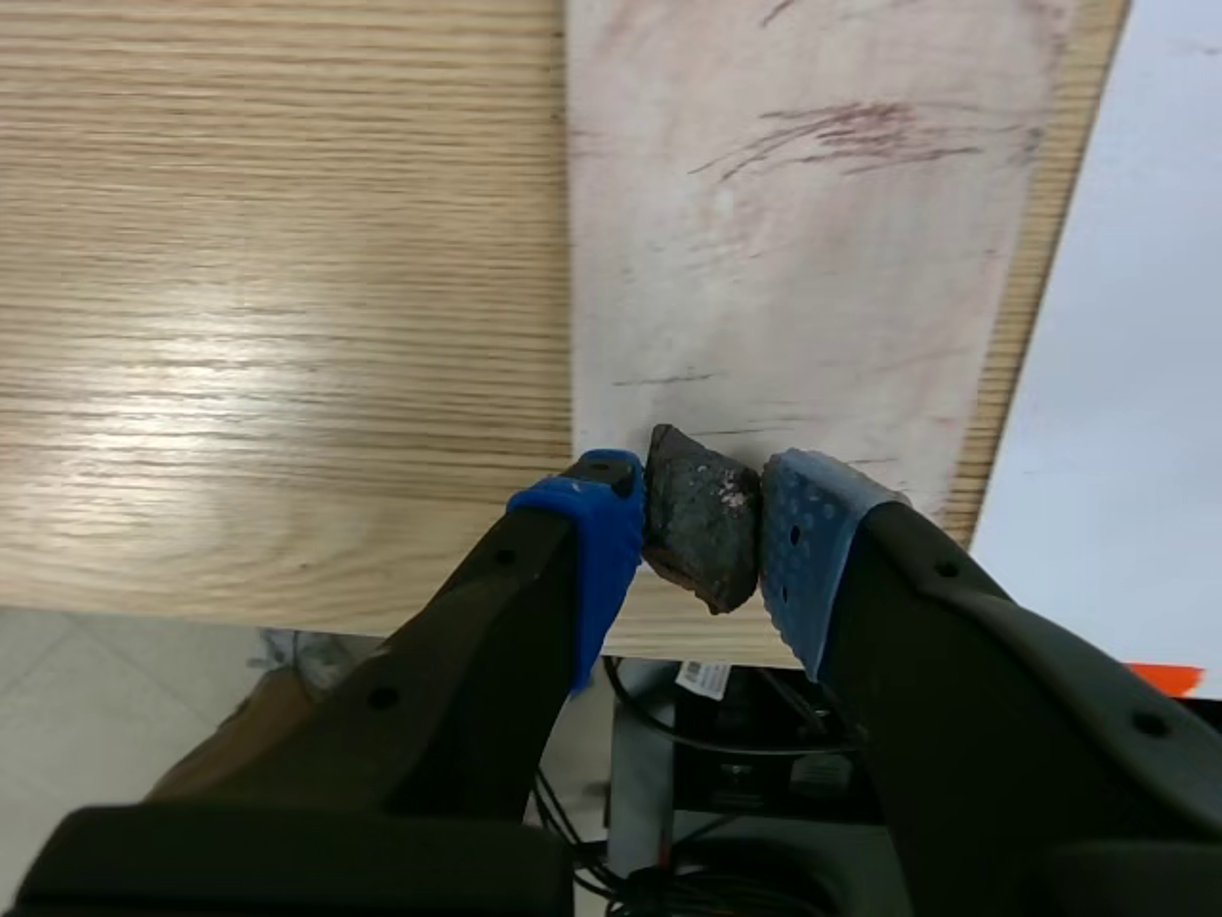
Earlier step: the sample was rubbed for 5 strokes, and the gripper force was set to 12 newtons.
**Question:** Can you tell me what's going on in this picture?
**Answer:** A gripper is holding a small dark stone over a pale, scratched plate on a table, with a white sheet off to the right.

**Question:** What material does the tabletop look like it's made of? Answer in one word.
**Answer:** Wood

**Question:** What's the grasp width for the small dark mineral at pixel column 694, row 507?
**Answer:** Probably around 22 mm.

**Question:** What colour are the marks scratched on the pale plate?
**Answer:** Dark reddish-brown

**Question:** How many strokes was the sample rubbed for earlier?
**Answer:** The sample was rubbed for 5 strokes.

